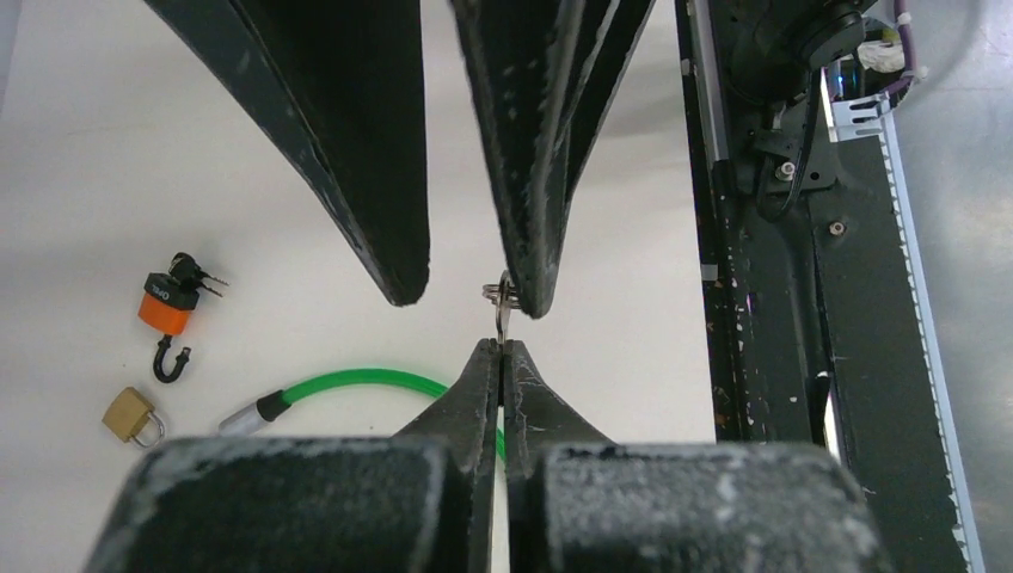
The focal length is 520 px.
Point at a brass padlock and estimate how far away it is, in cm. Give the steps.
Position in the image: (129, 414)
Edge pixels: (119, 438), (152, 405)
Size in the image = √((152 - 119)² + (438 - 405)²) = 47 px
Physical size ≈ 3.8 cm
Depth = focal length × physical size / size in the image = 520 × 3.8 / 47 = 42.0 cm
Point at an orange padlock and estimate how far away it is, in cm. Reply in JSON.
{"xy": [167, 313], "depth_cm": 44.1}
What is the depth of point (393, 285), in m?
0.116
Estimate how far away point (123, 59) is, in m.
0.534
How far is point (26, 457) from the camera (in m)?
0.463
